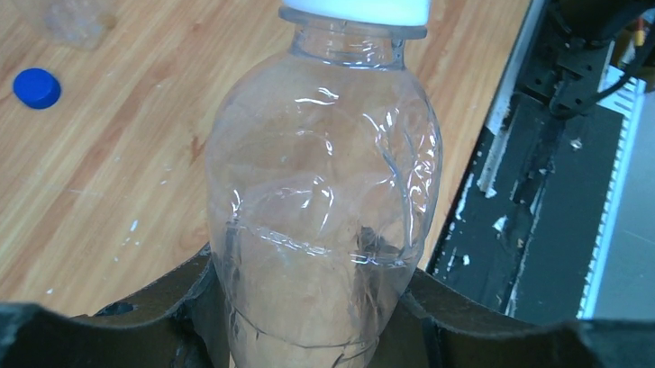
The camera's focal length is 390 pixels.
A vertical partition drawn in the image halfway between the bottle at pixel (322, 148) and the dark blue cap at pixel (36, 85) splits the picture in two. Which part holds the bottle at pixel (322, 148): right or left?
a. left b. right
Answer: b
An arm moving in from the image's right side grabs the first object it reaches horizontally. Which is it, the bottle at pixel (322, 148) or the dark blue cap at pixel (36, 85)?
a. the dark blue cap b. the bottle
Answer: b
